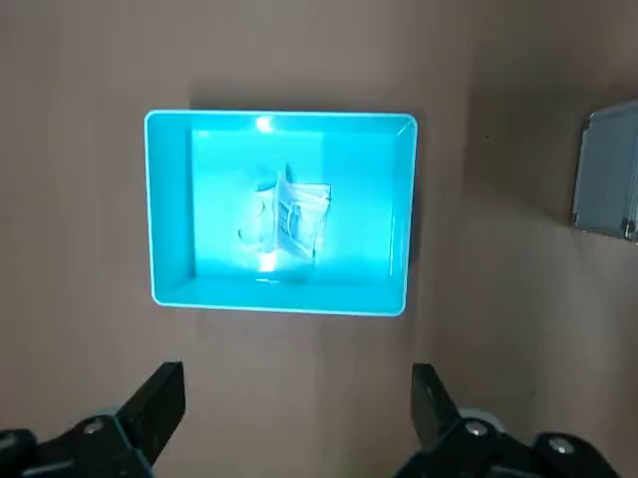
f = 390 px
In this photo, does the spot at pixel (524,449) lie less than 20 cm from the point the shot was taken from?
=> yep
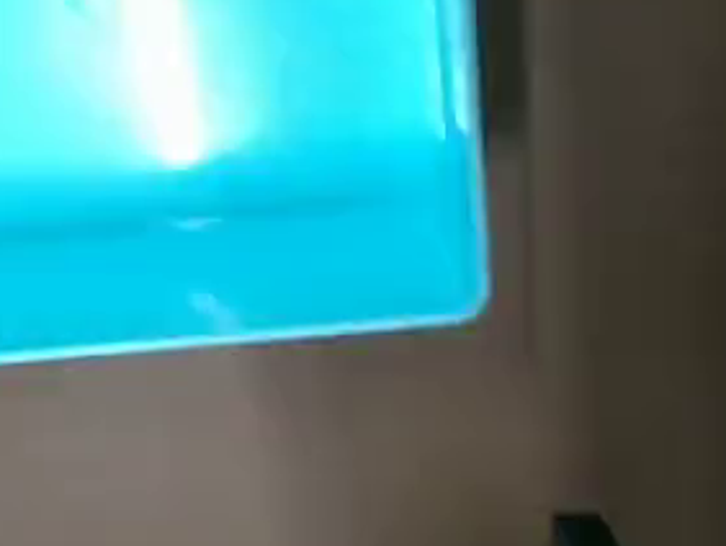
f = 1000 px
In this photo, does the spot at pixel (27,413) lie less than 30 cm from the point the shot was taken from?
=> nope
